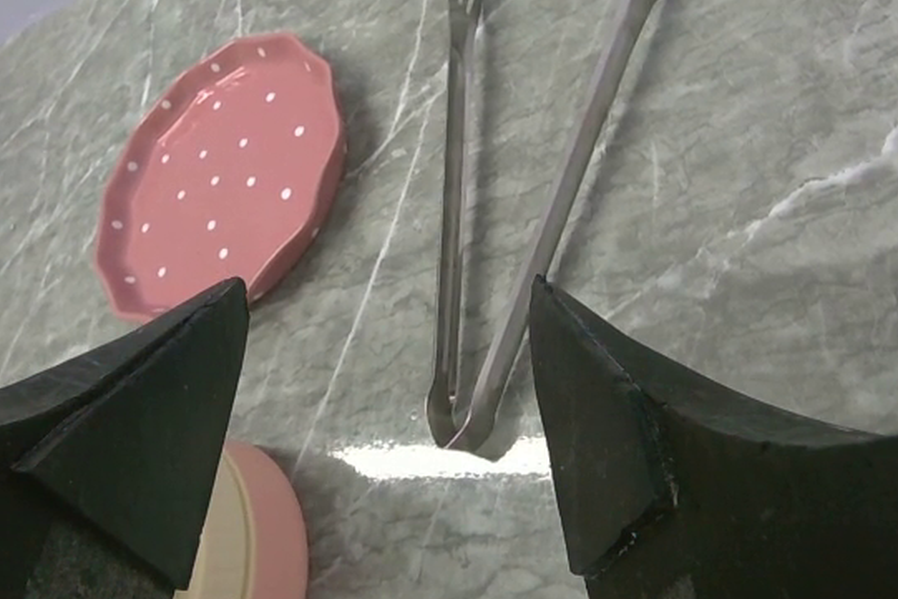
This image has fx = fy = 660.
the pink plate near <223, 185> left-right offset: left by 10.9 cm
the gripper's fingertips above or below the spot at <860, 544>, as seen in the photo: above
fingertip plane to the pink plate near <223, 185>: 18.7 cm
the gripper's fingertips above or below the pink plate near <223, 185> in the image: below
